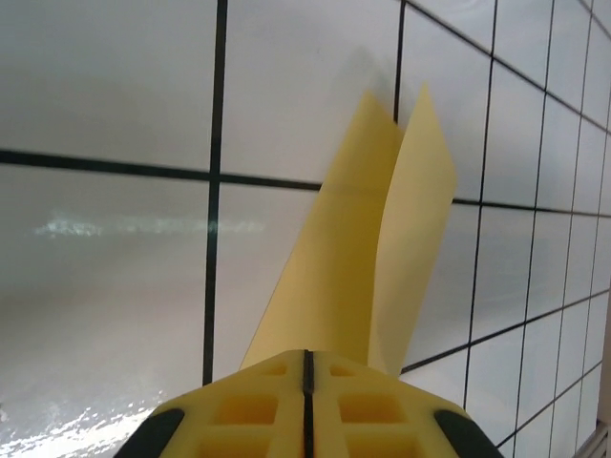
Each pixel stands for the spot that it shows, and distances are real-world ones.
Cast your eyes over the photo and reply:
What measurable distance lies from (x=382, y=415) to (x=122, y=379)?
0.089 metres

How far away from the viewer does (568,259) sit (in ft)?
1.290

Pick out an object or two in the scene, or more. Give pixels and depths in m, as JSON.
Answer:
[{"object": "tiled table", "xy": [105, 86], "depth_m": 0.110}, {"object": "folded paper", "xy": [353, 258], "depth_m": 0.183}]

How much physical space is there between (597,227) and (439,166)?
0.358m

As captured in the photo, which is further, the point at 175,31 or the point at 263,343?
the point at 263,343

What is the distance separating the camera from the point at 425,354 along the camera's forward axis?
232mm

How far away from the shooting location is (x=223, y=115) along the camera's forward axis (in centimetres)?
13.5

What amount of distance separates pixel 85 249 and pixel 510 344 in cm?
32.5

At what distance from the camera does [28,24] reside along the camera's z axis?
9.8cm

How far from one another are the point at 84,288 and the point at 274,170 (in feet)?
0.256

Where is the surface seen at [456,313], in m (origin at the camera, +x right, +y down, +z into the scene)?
(0.102, 0.055, 0.252)

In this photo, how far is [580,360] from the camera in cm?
45.2

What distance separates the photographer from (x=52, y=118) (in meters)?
0.103

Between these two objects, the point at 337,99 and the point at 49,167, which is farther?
the point at 337,99

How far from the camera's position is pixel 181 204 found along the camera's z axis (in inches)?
5.03

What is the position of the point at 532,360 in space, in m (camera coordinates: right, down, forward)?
(0.213, 0.120, 0.349)

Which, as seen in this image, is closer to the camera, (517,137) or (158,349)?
(158,349)

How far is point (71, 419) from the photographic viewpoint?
112 mm
